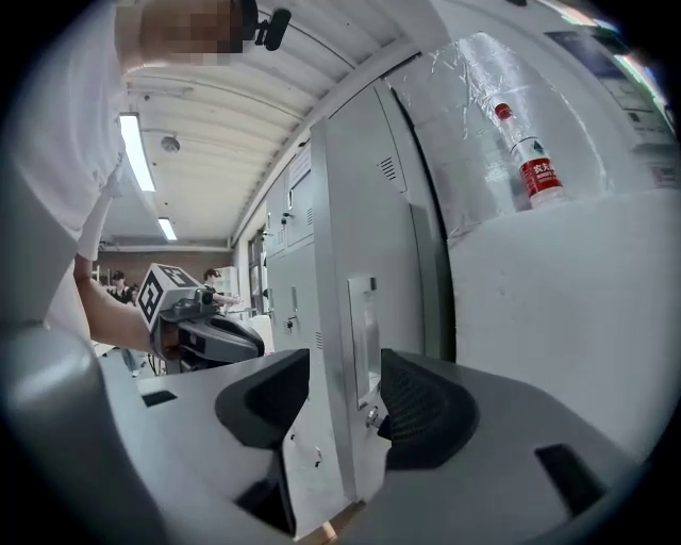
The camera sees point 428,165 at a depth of 322 millimeters.
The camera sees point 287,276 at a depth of 705 millimeters.
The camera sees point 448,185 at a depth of 296 millimeters.
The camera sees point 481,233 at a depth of 175 millimeters.
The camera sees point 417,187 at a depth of 287 millimeters.
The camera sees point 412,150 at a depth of 296 millimeters.
